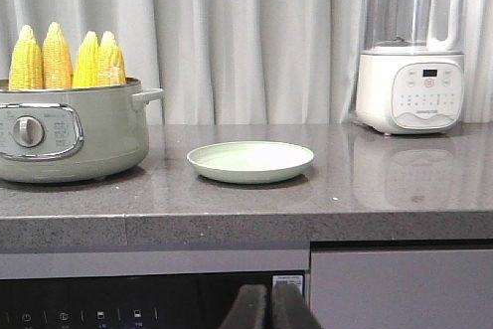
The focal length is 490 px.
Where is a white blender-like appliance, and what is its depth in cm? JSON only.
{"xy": [410, 88], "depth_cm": 99.0}
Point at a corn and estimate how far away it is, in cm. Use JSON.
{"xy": [26, 67], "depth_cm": 76.9}
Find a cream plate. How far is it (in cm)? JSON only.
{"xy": [243, 161], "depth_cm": 81.4}
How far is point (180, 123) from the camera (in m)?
1.213
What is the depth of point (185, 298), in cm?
65.4
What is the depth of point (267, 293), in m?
0.112
